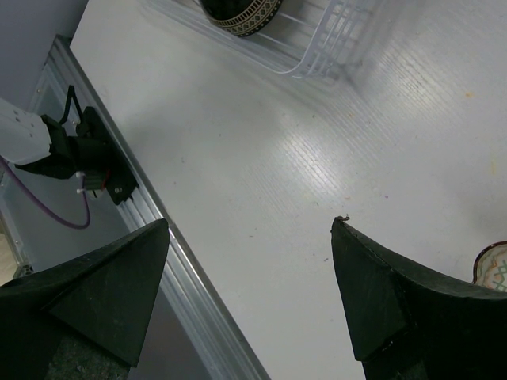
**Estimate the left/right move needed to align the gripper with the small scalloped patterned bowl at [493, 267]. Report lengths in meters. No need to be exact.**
right 0.21 meters

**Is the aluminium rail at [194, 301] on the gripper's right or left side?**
left

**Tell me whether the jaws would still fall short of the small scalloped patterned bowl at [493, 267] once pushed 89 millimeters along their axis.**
no

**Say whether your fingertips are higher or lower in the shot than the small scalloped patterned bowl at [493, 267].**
higher

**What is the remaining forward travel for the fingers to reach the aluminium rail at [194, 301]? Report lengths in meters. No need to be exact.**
0.10 meters

